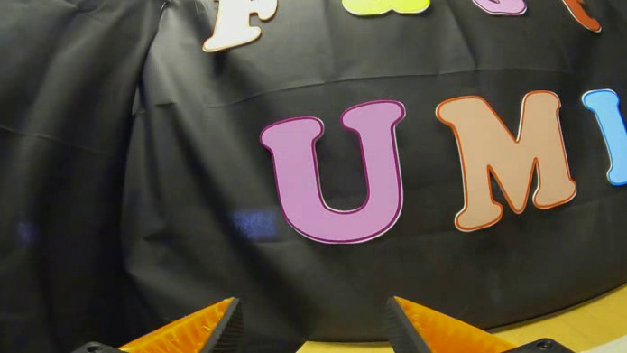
What depth would a depth sensor at the camera report for point (88, 228)? (in millimeters) 503 mm
If you stretched a string from point (198, 289) straight to point (193, 45), how long would it be? (in millimeters) 688 mm
What's the distance to point (531, 106) from the camera position? (in millimeters) 484 mm
Tell me the distance from the viewpoint to point (92, 171). (in millimeters) 523 mm
What's the camera depth reading for point (511, 0)? (in millimeters) 544 mm
